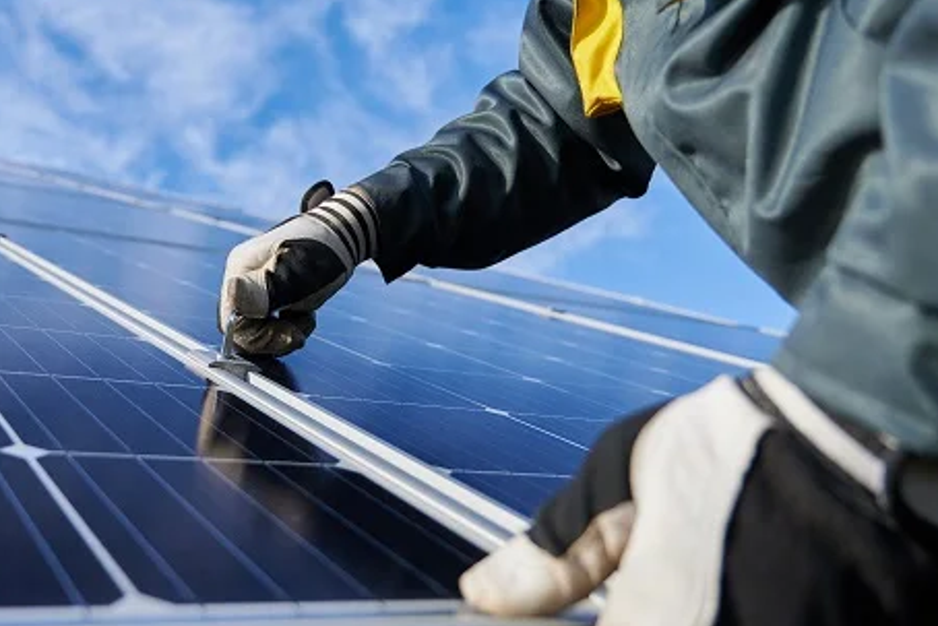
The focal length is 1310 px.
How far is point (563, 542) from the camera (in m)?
0.687
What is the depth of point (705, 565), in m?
0.636
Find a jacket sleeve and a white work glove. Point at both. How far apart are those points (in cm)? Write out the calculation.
Jacket sleeve: at (507, 160), depth: about 122.3 cm
White work glove: at (296, 269), depth: about 118.1 cm
Gap in the image plane: about 22.2 cm
Depth gap = 122.3 - 118.1 = 4.2 cm
Distance = sqrt(gap in the image plane^2 + depth gap^2) = sqrt(22.2^2 + 4.2^2) = 22.6 cm
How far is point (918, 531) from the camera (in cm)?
62.9
